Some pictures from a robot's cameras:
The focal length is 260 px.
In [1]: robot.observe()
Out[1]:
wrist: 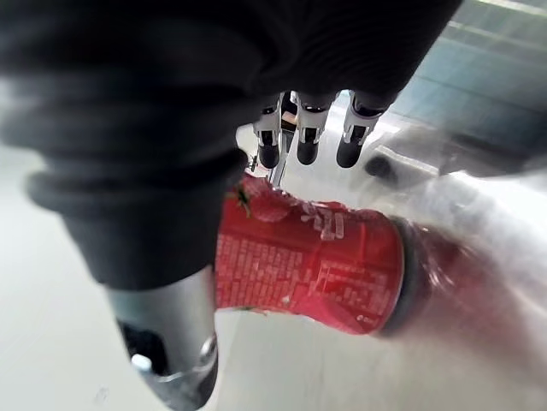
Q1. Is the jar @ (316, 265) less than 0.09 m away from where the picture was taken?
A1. nope

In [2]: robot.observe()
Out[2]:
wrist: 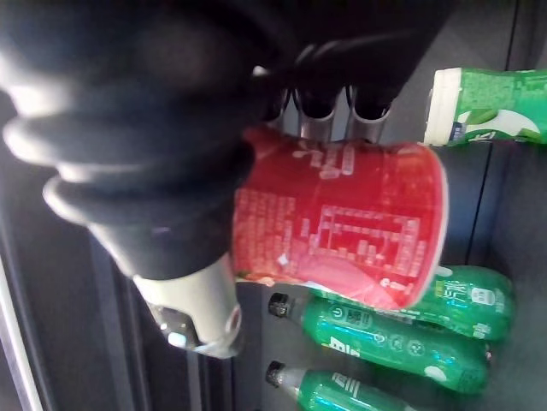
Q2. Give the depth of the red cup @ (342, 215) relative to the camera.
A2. about 0.088 m

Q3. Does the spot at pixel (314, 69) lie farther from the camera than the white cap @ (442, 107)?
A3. nope

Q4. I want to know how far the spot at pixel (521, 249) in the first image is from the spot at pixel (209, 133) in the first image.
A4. about 0.149 m

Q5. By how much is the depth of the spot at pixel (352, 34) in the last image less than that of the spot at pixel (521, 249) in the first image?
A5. 0.056 m

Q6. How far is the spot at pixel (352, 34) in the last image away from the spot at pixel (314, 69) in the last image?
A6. about 0.013 m

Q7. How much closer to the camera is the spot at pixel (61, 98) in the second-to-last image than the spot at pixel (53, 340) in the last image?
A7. 0.206 m

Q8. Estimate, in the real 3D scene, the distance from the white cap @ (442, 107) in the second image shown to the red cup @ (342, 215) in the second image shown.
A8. about 0.157 m

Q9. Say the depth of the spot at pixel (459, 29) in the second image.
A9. about 0.279 m

